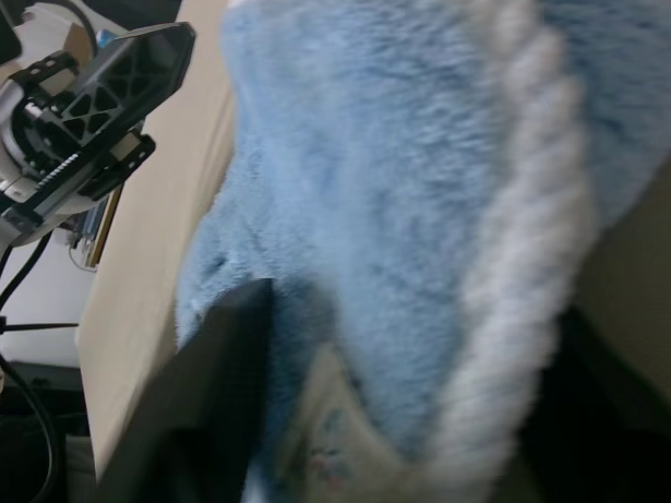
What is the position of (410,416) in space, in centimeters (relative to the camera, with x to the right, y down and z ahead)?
(1.1, 2.5, 6.4)

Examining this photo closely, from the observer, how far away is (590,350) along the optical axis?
0.07 metres

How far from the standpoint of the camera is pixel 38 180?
7.11 inches

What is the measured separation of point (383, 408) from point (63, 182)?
177mm

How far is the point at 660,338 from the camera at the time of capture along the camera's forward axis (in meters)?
0.07

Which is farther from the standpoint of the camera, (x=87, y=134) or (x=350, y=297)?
(x=87, y=134)

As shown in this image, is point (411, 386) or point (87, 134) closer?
point (411, 386)

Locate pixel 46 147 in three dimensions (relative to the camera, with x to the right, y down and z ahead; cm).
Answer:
(-12.0, -4.3, 17.4)

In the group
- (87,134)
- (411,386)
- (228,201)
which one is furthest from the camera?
(87,134)

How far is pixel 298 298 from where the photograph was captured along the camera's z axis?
8.9 cm

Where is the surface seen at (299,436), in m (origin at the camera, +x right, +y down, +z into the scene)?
(-0.006, 0.033, 0.076)

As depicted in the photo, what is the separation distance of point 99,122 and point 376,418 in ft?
0.54

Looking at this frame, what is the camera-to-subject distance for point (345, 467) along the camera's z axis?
68 millimetres

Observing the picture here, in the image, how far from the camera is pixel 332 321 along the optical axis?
80 mm

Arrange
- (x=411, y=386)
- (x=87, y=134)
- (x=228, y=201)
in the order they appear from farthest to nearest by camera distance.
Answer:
(x=87, y=134), (x=228, y=201), (x=411, y=386)

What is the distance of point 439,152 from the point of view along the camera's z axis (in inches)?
2.49

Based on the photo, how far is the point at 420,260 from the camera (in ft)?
0.21

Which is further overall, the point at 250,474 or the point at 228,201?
the point at 228,201

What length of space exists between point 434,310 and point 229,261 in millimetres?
62

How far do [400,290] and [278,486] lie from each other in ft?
0.14

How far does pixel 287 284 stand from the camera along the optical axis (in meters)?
0.09

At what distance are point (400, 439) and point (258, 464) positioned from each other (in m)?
0.03
